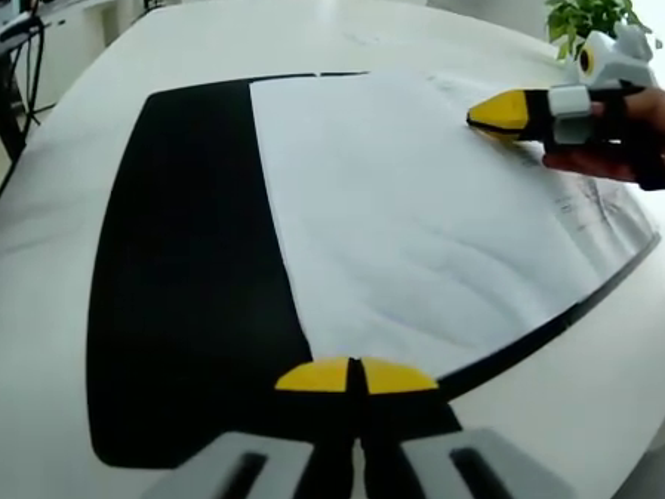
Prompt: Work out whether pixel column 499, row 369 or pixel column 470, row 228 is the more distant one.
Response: pixel column 470, row 228

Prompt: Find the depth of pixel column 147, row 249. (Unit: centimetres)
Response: approximately 15.2 cm

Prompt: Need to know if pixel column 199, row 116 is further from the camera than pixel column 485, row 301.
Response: yes

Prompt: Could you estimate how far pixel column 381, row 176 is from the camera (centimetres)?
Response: approximately 19.9 cm

